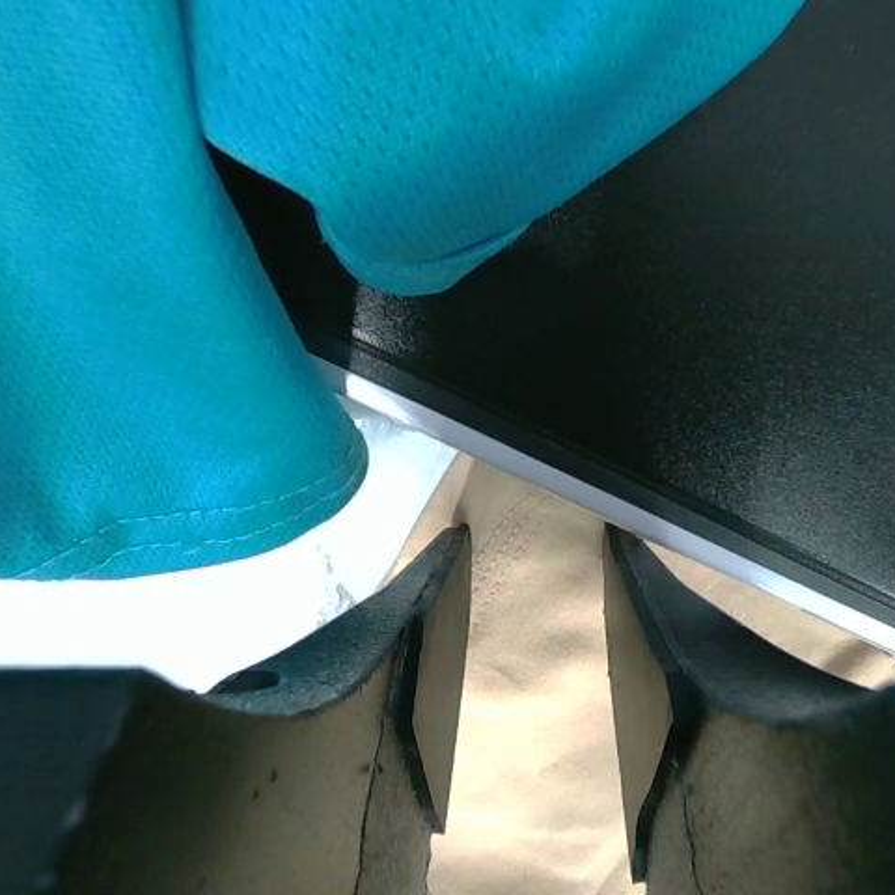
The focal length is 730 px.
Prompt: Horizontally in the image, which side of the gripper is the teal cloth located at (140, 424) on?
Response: left

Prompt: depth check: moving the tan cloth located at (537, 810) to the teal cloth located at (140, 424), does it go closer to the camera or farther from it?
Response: closer

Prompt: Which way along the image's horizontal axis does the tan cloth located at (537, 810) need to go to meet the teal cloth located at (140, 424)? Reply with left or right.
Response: left

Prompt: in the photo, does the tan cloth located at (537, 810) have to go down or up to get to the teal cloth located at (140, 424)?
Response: up

